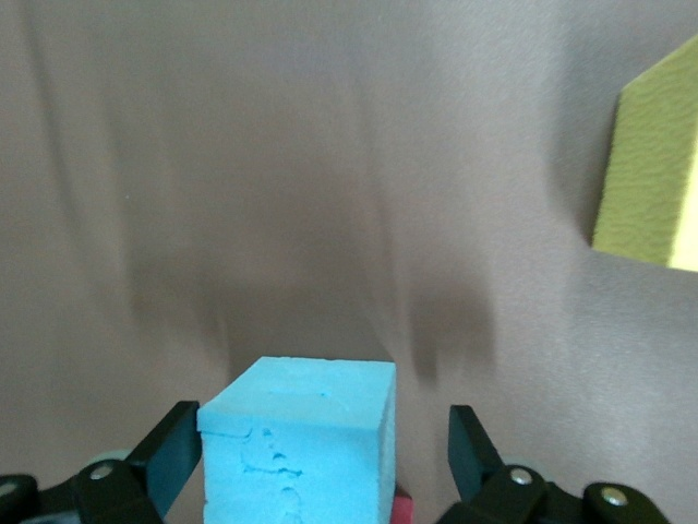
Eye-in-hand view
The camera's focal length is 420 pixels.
1. Counting objects from the left edge of the photo, would the yellow block near (x=648, y=215) be counted before the blue block near (x=299, y=433)?
no
2. Of the blue block near (x=299, y=433) and the yellow block near (x=648, y=215), how many sit further left in the photo than the yellow block near (x=648, y=215): one or none?
one
